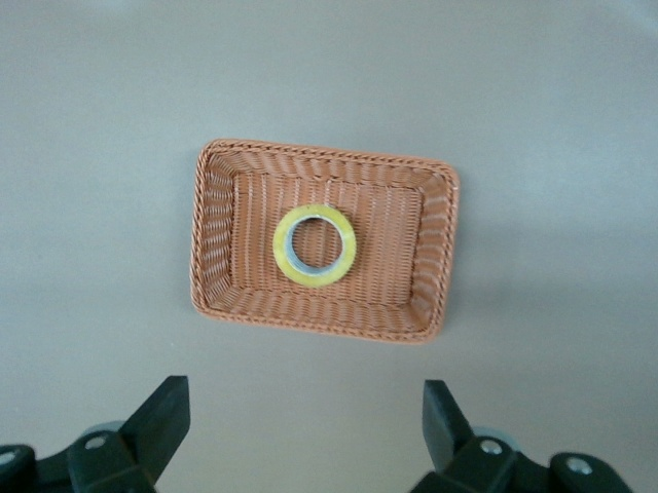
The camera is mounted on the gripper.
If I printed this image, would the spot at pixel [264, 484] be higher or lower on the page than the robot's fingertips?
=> lower
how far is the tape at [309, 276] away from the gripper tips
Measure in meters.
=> 0.391
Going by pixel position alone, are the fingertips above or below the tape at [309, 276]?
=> below
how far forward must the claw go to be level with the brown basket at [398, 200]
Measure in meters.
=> 0.418
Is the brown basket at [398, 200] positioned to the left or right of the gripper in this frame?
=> right
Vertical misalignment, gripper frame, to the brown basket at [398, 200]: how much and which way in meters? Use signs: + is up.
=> 0.098
